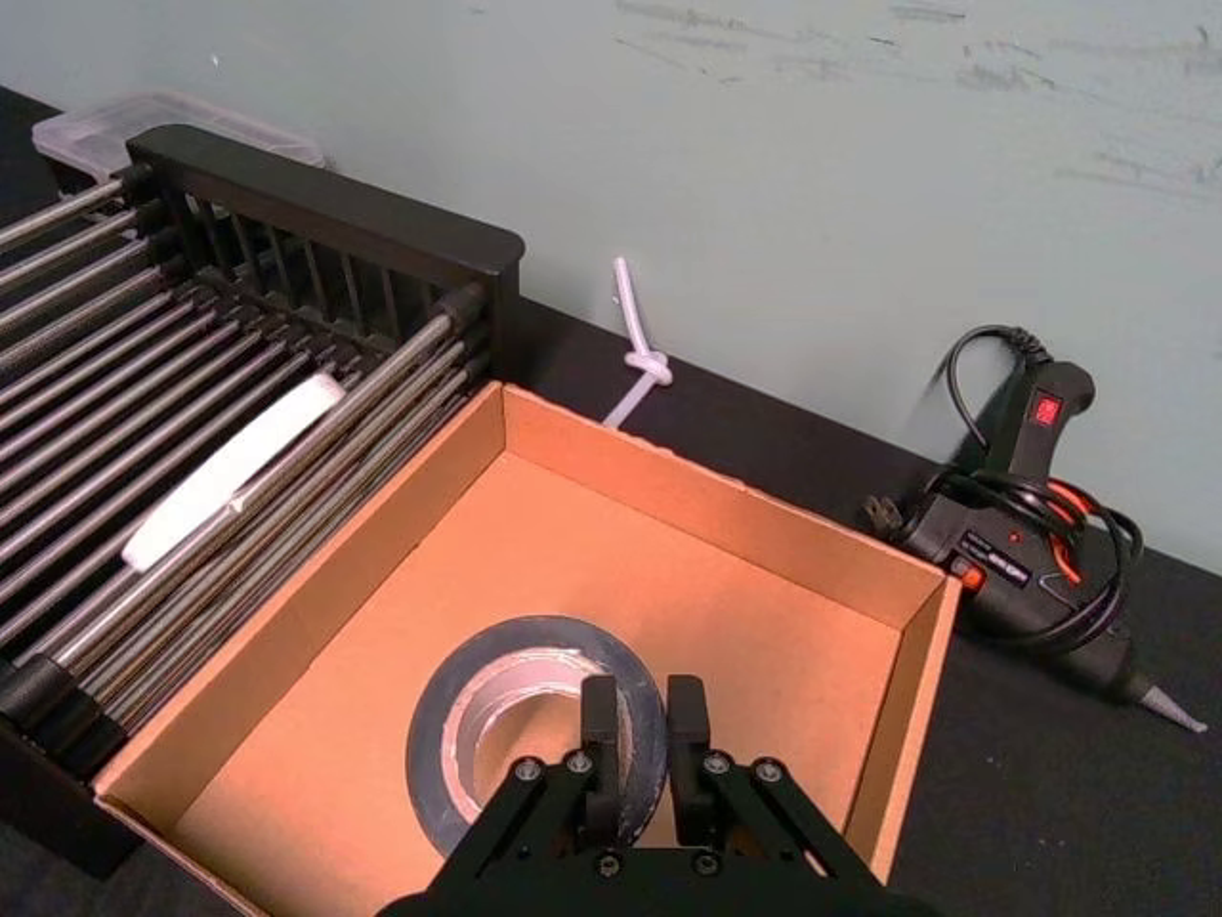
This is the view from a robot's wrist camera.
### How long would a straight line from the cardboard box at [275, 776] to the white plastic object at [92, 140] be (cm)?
40.2

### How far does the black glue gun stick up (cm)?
6.7

